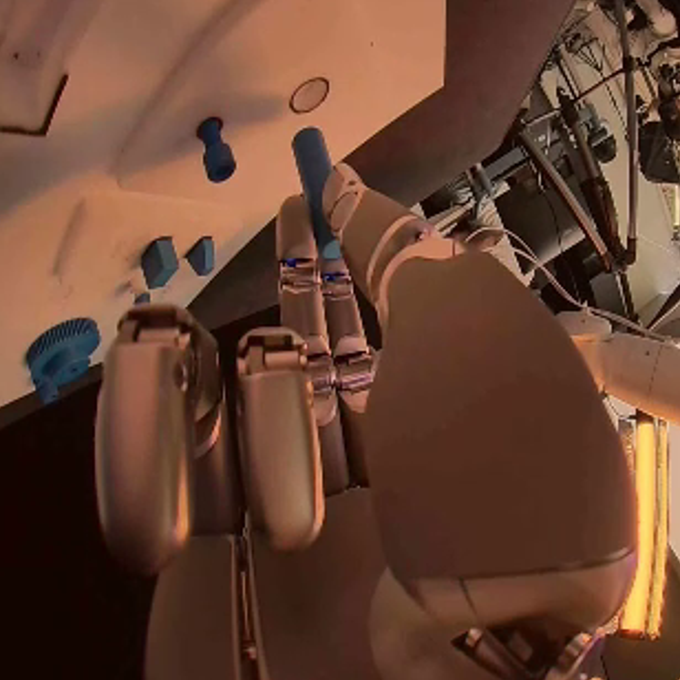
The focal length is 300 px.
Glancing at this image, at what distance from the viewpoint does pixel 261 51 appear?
0.307 ft

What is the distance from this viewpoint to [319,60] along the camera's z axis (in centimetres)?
11.4

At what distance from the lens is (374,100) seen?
173mm

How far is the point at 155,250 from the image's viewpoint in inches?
6.41

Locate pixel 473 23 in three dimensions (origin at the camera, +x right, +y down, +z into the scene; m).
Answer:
(0.081, -0.169, 0.137)

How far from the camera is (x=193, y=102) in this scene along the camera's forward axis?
98mm

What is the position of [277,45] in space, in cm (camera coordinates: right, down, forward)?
(-2.9, -9.1, 9.4)

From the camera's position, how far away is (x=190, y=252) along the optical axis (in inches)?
7.95

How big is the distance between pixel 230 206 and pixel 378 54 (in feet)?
0.40

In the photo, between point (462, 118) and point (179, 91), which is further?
point (462, 118)

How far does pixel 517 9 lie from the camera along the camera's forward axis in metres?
0.13

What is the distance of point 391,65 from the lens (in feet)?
0.48

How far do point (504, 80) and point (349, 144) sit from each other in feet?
0.63

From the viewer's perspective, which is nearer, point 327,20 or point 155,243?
point 327,20

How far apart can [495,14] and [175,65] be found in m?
0.20

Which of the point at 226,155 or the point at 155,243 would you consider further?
the point at 155,243

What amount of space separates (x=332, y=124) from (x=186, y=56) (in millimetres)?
110

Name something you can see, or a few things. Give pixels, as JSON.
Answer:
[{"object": "blue peg", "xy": [310, 177]}]
